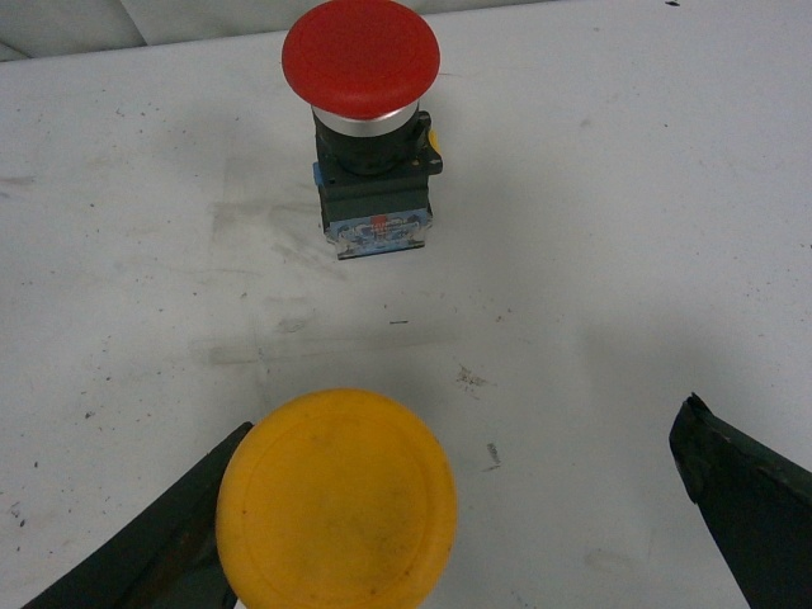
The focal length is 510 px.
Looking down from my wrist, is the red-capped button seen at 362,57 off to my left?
yes
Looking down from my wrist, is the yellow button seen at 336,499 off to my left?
yes
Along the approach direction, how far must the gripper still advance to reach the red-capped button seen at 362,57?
0.060 meters
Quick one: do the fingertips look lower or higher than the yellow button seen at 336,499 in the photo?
higher
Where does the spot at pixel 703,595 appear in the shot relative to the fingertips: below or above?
below
